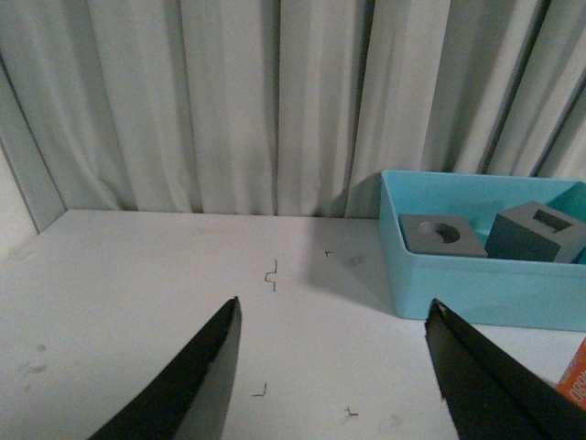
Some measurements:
[request] From where this photo was taken, how far away is the point at (432,154)? (Unit: centimetres) Leave out the unit.
[reply] 59.4
[request] Checking: how far is the point at (146,91) from the point at (378,248)? (Unit: centimetres) Leave out the unit.
[reply] 42.2
[request] Could you check if the point at (128,350) is closer to the camera than 50 centimeters?
[reply] yes
[request] The point at (157,64) is less than 120 centimeters from camera, true?
[reply] yes
[request] Checking: how far is the point at (541,407) from my camera right now? (Unit: centimetres) Leave out the unit.
[reply] 6.4
